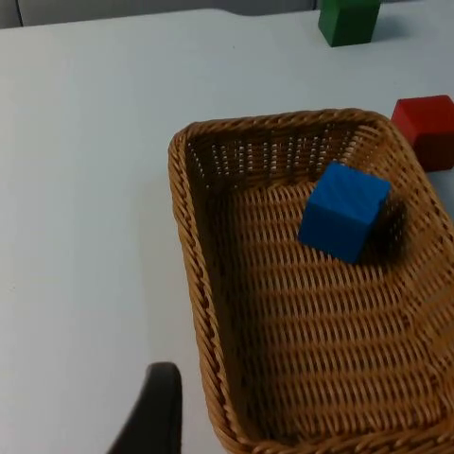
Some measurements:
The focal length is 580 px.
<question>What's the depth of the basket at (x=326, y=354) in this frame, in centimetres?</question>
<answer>Approximately 42.5 cm.</answer>
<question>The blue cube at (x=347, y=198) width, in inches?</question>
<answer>Approximately 2.0 in.</answer>
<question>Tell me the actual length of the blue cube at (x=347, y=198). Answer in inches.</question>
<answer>Approximately 2.7 in.</answer>
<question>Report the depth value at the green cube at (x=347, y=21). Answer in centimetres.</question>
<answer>Approximately 66.7 cm.</answer>
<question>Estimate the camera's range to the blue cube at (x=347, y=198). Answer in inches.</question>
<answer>Approximately 17.6 in.</answer>
